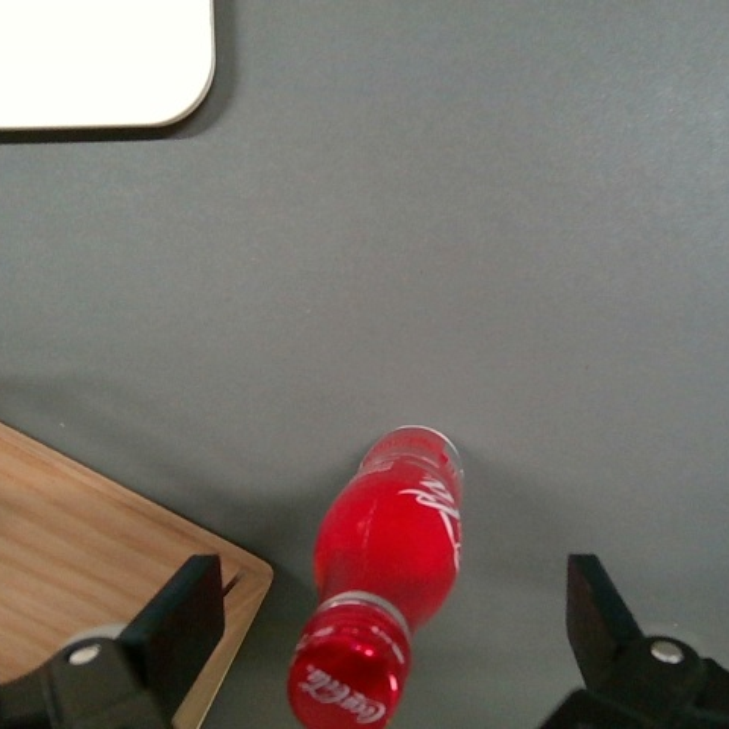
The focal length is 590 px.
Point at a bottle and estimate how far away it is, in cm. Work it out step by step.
Pixel: (388, 564)
Edges: (313, 567), (448, 595)
Apparent size = √((448 - 313)² + (595 - 567)²) = 138 px
True size ≈ 4.6 cm
Distance = focal length · true size / apparent size = 590 · 4.6 / 138 = 19.7 cm
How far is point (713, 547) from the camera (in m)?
0.32
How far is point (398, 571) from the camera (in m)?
0.18
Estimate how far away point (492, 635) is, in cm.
32.3
